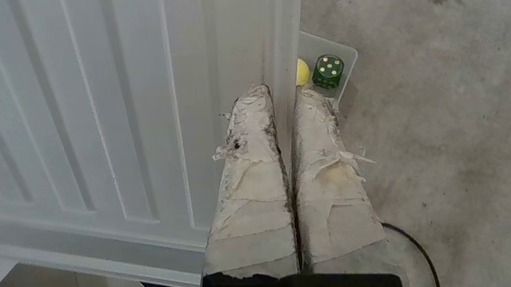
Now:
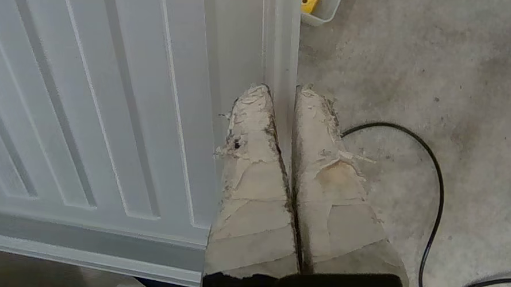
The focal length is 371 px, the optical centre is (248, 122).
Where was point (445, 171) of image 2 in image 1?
[440, 273]
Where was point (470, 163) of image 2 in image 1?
[464, 266]
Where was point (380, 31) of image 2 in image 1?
[368, 145]
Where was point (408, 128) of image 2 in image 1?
[402, 229]
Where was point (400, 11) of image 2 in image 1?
[384, 129]
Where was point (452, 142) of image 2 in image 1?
[444, 245]
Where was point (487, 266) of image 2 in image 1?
out of view
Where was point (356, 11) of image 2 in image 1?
[347, 130]
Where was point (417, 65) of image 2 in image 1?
[403, 175]
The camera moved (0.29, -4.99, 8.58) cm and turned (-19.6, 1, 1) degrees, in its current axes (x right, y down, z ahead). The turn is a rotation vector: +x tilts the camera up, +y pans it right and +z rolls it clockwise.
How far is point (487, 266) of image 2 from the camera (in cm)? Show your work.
Match in image 1: out of view, so can't triangulate
Depth ≈ 56.8 cm
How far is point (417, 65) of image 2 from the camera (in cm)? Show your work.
Match in image 1: (403, 175)
Lens distortion: small
Corrected for the turn = (403, 175) rotated by (19.6, -1, -1) degrees = (397, 44)
Shift in y = 44 − 65 = -21 px
Pixels from centre = 44 − 122 = -78 px
Depth = (focal length × move down − pixels from centre × move ahead) / shift = (371 × (-4.99) − (-78) × 8.58) / (-21) = (-1851.29 − (-669.24)) / (-21) = -1182.05 / (-21) = 56.3 cm
